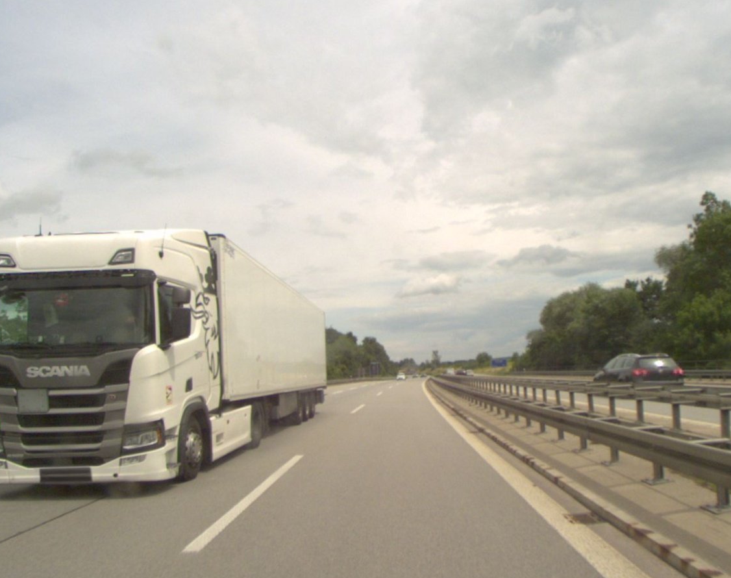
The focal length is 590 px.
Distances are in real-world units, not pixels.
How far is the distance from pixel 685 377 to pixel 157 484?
13233 millimetres

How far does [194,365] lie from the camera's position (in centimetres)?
897

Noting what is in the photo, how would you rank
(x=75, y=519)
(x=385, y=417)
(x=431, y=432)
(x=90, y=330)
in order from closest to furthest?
(x=75, y=519) < (x=90, y=330) < (x=431, y=432) < (x=385, y=417)

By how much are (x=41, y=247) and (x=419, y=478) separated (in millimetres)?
6312

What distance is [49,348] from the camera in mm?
8940

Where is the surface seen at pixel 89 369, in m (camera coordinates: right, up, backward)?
(-3.51, -1.06, -7.65)

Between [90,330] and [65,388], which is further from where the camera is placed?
[90,330]

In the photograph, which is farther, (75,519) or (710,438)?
(710,438)

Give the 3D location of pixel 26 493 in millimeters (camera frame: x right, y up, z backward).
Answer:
(-4366, -2658, -7538)

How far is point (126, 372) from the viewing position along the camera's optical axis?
7.67m

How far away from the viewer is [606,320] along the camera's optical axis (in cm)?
7549

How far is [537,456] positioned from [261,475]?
4583 millimetres

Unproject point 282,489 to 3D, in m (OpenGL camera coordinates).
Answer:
(-1.19, -2.87, -8.19)

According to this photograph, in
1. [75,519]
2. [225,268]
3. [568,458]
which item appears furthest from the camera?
[225,268]

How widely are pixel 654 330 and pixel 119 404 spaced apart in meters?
71.9

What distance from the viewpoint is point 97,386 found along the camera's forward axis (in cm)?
758

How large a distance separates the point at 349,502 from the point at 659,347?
64.4 metres

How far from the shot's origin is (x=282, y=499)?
7594 mm

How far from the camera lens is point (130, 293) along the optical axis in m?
7.84

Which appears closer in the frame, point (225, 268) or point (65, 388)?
point (65, 388)

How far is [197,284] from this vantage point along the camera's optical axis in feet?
31.2

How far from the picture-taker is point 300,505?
7.19m

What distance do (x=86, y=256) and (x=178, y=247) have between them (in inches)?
59.2
